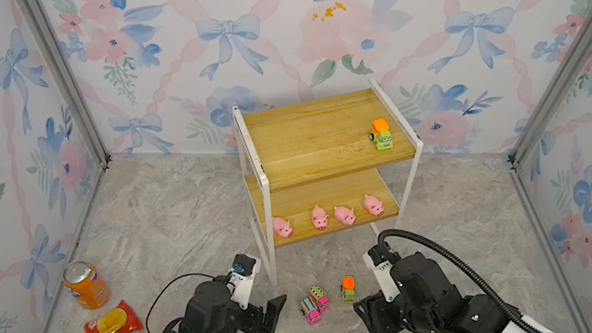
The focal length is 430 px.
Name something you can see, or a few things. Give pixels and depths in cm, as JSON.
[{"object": "pink green toy car", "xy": [318, 296], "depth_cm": 92.7}, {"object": "orange soda can", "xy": [83, 279], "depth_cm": 86.2}, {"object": "red snack packet", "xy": [119, 321], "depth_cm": 90.2}]
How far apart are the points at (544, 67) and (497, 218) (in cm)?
37.5
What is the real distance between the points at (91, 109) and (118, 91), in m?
0.098
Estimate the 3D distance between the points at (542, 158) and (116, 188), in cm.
114.4
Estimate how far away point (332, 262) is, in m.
1.016
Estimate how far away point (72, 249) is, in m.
1.096
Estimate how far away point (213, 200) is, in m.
1.128
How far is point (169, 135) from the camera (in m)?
1.210
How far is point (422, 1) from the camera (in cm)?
92.2
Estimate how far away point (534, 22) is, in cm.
95.2
